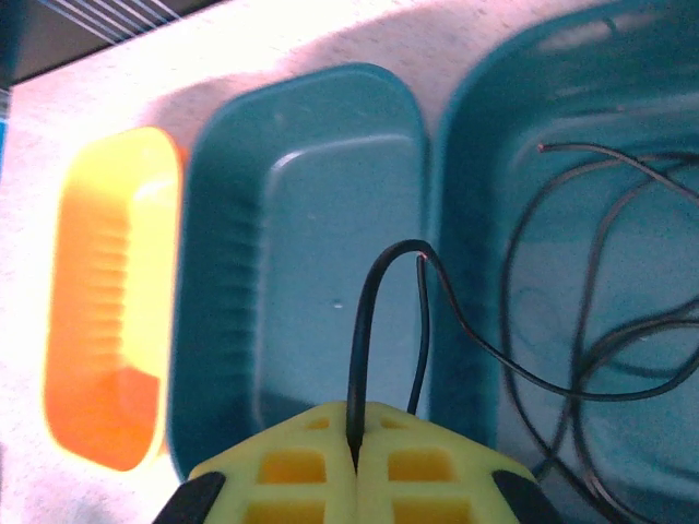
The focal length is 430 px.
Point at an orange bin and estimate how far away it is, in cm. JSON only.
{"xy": [115, 264], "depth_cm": 39.0}
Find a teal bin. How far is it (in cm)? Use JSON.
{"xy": [311, 174], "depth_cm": 29.8}
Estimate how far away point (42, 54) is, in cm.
50.7
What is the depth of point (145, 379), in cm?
37.5
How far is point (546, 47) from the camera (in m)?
0.174
